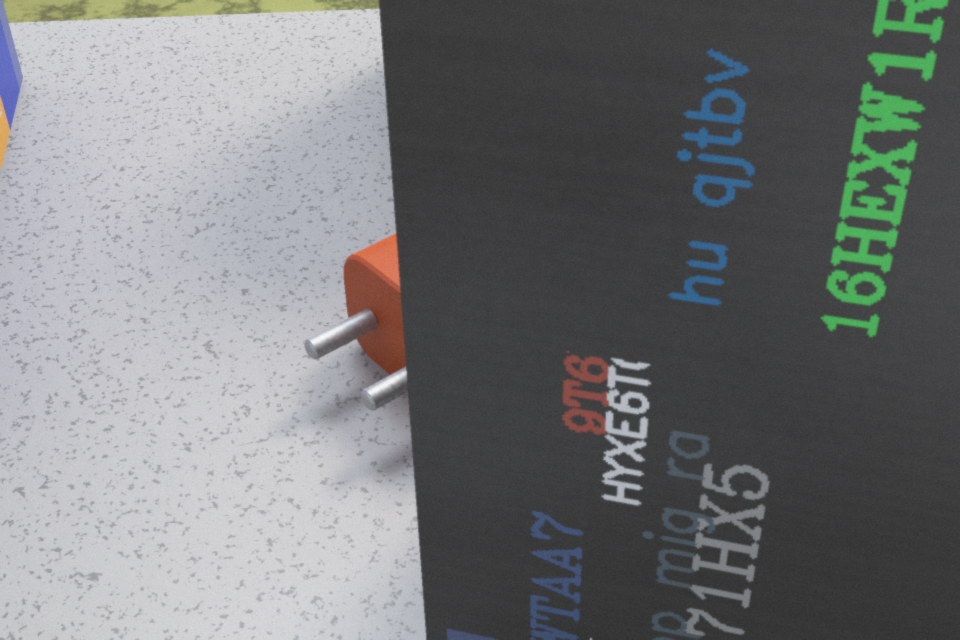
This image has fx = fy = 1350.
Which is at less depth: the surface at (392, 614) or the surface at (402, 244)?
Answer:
surface at (402, 244)
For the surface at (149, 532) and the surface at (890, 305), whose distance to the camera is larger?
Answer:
surface at (149, 532)
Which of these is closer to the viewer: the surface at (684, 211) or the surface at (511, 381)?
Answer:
surface at (684, 211)
